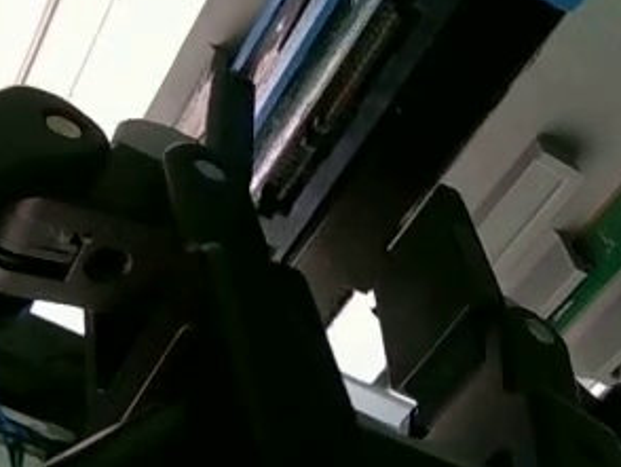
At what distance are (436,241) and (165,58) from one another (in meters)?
0.170

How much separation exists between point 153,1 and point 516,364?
20.0 centimetres

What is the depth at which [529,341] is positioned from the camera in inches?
4.53

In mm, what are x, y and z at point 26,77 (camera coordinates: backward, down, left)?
(-281, -54, 97)

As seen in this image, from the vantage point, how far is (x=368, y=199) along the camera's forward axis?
0.433 feet

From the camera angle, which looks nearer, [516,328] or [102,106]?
[516,328]

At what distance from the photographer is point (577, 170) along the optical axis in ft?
0.927

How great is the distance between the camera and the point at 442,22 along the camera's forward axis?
0.115m

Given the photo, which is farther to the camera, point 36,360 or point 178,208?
point 36,360

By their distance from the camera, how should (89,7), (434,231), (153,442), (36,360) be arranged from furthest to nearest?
(36,360)
(89,7)
(434,231)
(153,442)

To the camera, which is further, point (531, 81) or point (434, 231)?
point (531, 81)

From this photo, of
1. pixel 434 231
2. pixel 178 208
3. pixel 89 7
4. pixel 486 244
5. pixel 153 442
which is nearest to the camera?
pixel 153 442

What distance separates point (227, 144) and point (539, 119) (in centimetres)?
18.0

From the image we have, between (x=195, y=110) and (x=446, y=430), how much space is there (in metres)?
0.182

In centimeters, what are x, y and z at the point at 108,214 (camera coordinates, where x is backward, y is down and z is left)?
(-10.3, -0.2, 2.5)

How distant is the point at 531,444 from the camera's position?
91mm

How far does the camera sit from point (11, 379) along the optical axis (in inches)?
52.81

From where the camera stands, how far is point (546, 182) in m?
0.285

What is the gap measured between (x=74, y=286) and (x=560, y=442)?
0.061 meters

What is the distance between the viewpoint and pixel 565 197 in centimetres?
28.6

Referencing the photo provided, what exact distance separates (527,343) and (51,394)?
135.4cm

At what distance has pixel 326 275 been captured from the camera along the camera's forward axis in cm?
14.0

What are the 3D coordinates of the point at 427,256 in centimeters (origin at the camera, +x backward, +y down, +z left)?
(-13.5, 0.4, -1.9)
